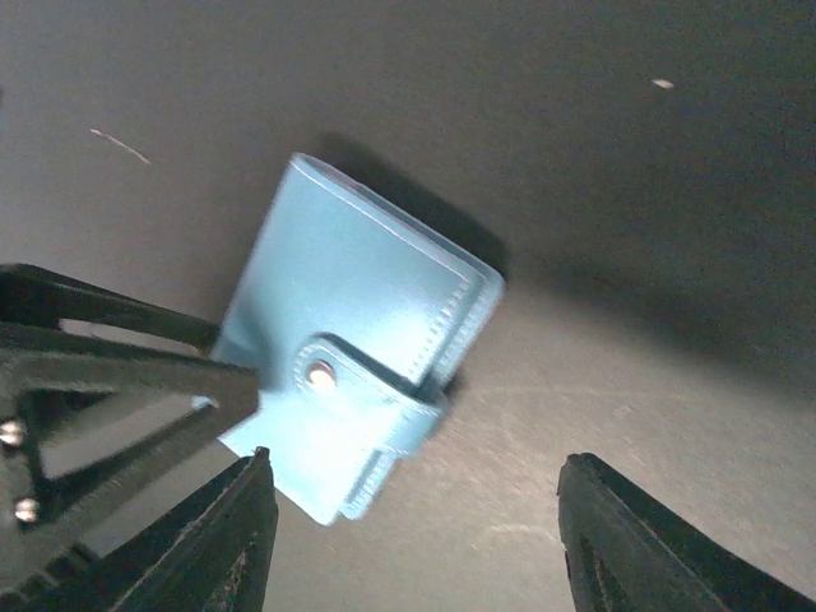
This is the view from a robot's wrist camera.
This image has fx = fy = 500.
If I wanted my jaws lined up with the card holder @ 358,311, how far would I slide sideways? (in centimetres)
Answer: left 1.7
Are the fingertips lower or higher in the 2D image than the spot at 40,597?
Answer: higher
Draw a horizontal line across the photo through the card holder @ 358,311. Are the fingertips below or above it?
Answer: below
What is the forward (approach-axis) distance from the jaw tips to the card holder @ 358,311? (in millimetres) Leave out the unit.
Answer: 63
